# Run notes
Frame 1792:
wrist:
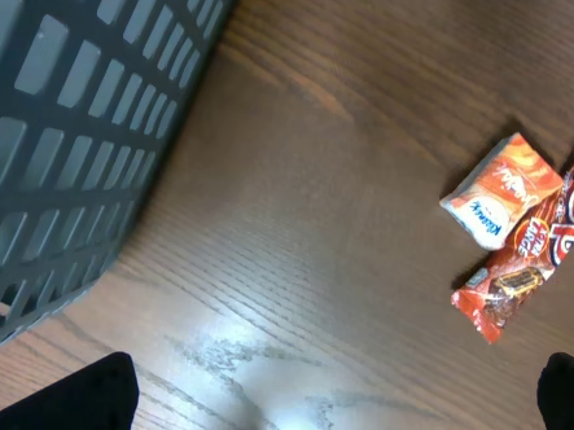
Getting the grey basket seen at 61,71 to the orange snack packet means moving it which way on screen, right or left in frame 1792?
Right.

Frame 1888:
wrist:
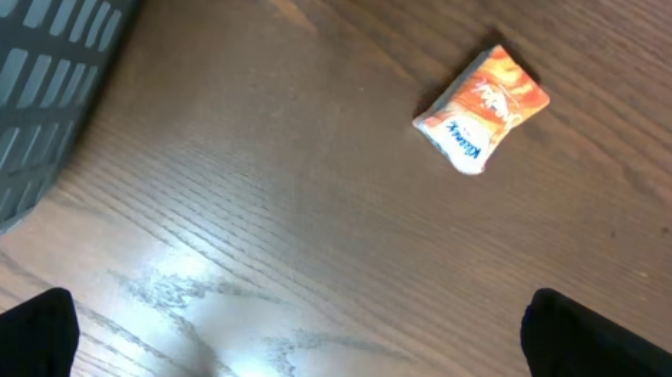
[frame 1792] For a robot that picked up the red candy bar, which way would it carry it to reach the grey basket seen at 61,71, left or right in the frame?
Left.

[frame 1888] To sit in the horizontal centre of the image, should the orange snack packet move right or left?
Left.

